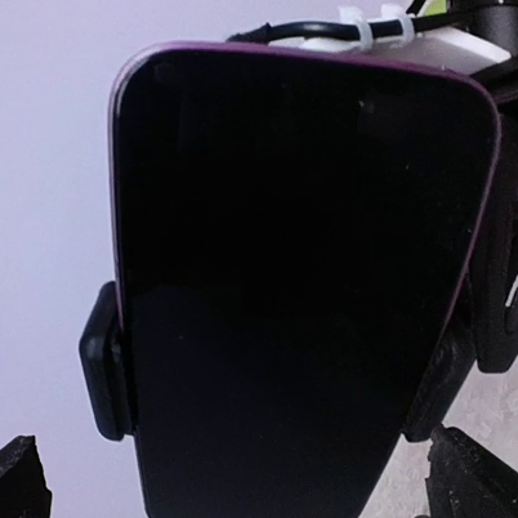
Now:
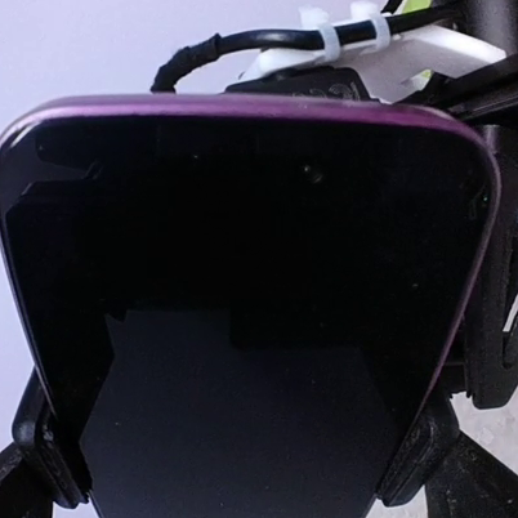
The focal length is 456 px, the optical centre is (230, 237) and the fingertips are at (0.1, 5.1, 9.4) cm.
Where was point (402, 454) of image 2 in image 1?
[427, 379]
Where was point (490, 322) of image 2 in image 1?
[494, 291]
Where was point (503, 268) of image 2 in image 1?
[505, 239]
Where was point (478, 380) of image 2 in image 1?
[483, 344]
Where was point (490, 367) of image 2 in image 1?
[494, 332]
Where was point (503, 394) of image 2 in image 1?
[505, 358]
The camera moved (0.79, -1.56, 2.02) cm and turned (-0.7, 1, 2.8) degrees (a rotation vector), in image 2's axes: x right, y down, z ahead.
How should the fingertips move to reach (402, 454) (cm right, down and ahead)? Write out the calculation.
Match in image 1: (427, 379)
Lens distortion: too large to triangulate
Depth: about 8.8 cm
Right of the camera: about 3.8 cm
Down from the camera: about 4.8 cm
From the fingertips = (right, down, depth) - fingertips = (3.8, 4.8, 8.8) - (0.1, 5.1, 9.4) = (3.7, -0.3, -0.6) cm
Between the fingers? maybe
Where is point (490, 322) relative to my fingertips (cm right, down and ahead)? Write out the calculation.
Match in image 1: (494, 291)
Lens distortion: too large to triangulate
Depth: about 11.9 cm
Right of the camera: about 7.7 cm
Down from the camera: about 2.5 cm
From the fingertips = (right, down, depth) - fingertips = (7.7, 2.5, 11.9) - (0.1, 5.1, 9.4) = (7.6, -2.6, 2.5) cm
Between the fingers? no
